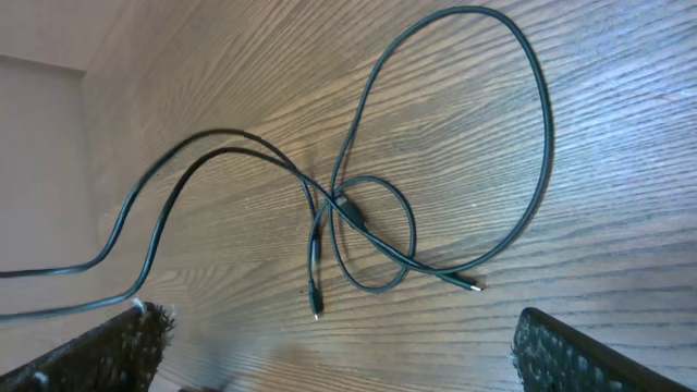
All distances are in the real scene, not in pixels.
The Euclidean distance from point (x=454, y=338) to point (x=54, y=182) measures 39.9 in.
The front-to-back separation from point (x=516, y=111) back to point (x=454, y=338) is 1.5 in.
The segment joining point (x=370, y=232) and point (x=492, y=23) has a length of 7.3 in.
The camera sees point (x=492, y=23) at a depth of 9.4 in.
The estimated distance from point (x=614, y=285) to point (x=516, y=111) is 4.7 in.
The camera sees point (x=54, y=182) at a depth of 34.3 in.
